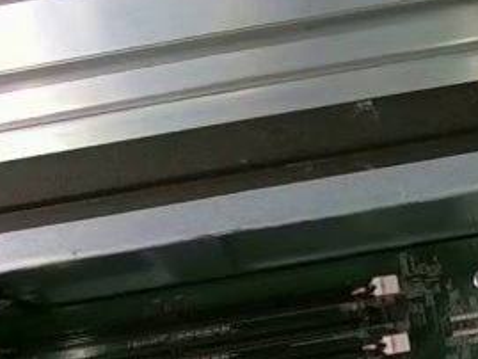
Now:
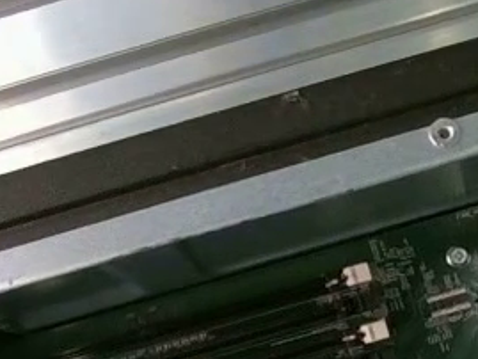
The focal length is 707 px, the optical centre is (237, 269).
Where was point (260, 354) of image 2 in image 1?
[279, 353]
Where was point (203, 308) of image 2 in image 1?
[228, 301]
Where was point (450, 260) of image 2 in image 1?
[477, 282]
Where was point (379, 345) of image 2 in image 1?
[398, 358]
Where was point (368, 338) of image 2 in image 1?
[389, 349]
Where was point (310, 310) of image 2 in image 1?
[333, 315]
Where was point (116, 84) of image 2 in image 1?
[166, 72]
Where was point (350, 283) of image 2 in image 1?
[377, 293]
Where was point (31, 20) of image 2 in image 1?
[89, 0]
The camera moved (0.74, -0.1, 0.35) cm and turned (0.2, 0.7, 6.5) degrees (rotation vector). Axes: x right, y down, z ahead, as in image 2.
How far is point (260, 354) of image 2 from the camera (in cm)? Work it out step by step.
Match in image 1: (279, 353)
Lens distortion: small
With the camera's turn undone = (279, 353) rotated by (-0.2, -0.7, -6.5) degrees = (280, 351)
Shift in x = 280 − 260 = 20 px
Pixels from centre = 280 − 237 = 43 px
Depth = (focal length × move right − pixels from centre × move ahead) / shift = (707 × 0.74 − 43 × 0.35) / 20 = (523.18 − 15.05) / 20 = 508.13 / 20 = 25.4 cm
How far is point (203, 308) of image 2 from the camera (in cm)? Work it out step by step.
Match in image 1: (228, 301)
Lens distortion: small
With the camera's turn undone = (228, 301) rotated by (-0.2, -0.7, -6.5) degrees = (223, 305)
Shift in x = 223 − 203 = 20 px
Pixels from centre = 223 − 237 = -14 px
Depth = (focal length × move right − pixels from centre × move ahead) / shift = (707 × 0.74 − (-14) × 0.35) / 20 = (523.18 − (-4.9)) / 20 = 528.08 / 20 = 26.4 cm
